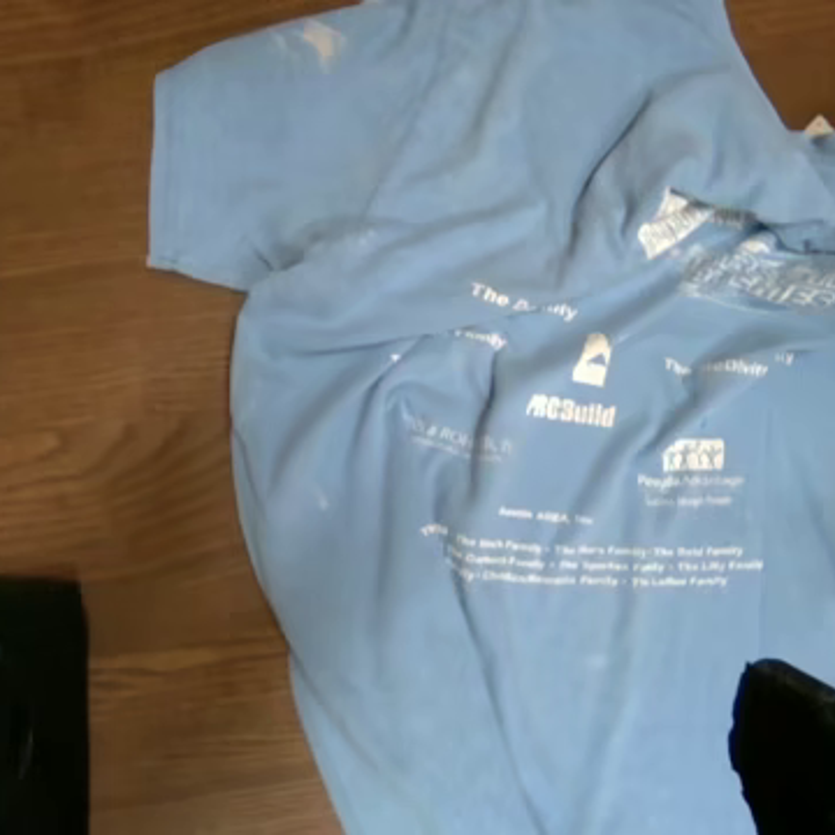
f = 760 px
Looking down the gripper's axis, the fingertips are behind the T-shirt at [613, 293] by 35.7cm.
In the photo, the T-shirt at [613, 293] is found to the right of the gripper.
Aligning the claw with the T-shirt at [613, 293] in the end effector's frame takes 13.6cm to the right and 5.6cm down.
